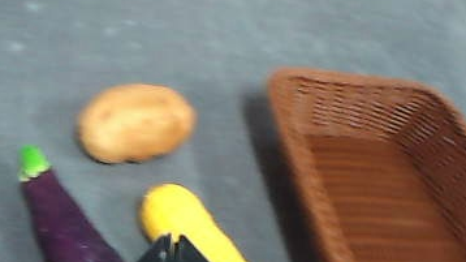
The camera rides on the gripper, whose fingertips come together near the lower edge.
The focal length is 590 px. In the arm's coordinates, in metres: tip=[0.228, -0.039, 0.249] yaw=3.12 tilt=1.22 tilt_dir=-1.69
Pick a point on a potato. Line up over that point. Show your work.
Potato: at (134, 123)
Spot straight below the gripper: below the image
Offset right in the image ≈ 0.020 m
Offset up in the image ≈ 0.263 m
Image right, in the arm's axes = (cos(yaw), sin(yaw)) = (cos(3.12), sin(3.12)) = (-1.000, 0.022)
Image up, in the arm's axes = (-sin(yaw), cos(yaw)) = (-0.022, -1.000)
Move = offset right × image right + offset up × image up = 0.020 × (-1.000, 0.022) + 0.263 × (-0.022, -1.000) = (-0.026, -0.263) m
New position = tip + move = (0.228, -0.039) + (-0.026, -0.263) = (0.202, -0.302) m
Length of the move = √((-0.026)² + (-0.263)²) = 0.264 m
Already lined up (within 0.02 m)? 0.264 ≥ 0.02, so no
